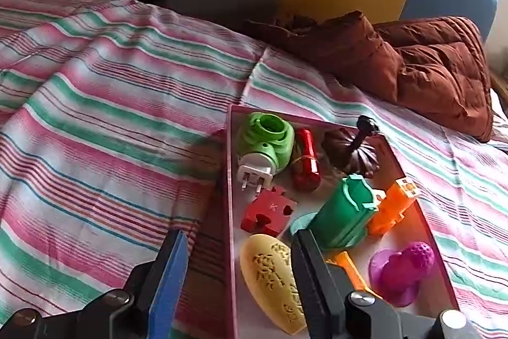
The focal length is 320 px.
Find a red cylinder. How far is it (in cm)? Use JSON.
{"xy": [304, 160], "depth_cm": 28.2}
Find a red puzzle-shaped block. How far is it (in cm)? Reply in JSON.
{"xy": [270, 211], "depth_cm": 24.1}
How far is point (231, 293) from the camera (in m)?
0.18
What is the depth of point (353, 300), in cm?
7.4
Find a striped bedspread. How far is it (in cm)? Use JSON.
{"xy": [57, 123], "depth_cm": 27.4}
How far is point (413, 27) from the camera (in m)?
0.65
